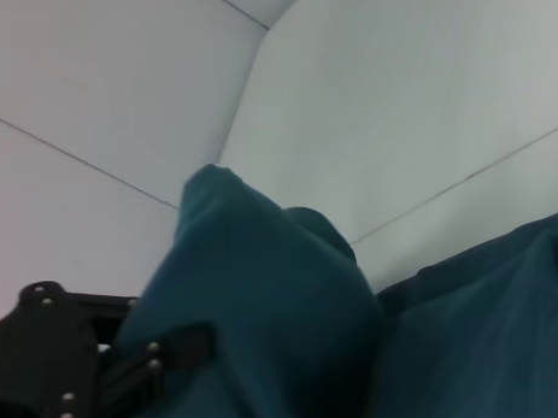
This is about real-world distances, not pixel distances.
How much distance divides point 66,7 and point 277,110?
35.9 centimetres

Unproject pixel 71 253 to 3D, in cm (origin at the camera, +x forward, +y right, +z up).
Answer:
(99.7, -27.4, -5.9)

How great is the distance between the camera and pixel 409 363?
1.402 feet

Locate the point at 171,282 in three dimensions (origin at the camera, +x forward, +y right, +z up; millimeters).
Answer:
(377, -54, -37)

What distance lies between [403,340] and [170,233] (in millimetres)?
680

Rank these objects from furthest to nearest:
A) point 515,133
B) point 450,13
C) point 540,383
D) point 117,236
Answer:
point 117,236
point 450,13
point 515,133
point 540,383

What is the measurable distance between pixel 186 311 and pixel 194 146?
2.582ft

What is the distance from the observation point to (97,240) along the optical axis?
1020 millimetres

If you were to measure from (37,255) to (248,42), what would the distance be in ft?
1.702

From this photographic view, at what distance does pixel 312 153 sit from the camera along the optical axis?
0.799 metres

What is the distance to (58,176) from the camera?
102.2cm

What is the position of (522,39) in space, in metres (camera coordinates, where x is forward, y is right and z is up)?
(0.524, 0.178, 0.125)

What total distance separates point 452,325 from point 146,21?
89.0 cm

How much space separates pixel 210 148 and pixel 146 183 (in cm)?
12.8

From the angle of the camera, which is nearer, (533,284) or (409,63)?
(533,284)

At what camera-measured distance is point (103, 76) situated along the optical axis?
3.608ft

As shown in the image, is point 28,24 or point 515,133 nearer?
point 515,133

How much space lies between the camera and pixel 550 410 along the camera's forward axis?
0.318m

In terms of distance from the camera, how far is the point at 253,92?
3.875 ft

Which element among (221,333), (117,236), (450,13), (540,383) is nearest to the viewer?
(540,383)

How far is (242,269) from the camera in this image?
15.27 inches

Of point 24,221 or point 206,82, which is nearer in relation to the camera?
point 24,221

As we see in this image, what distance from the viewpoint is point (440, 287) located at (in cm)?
44.6
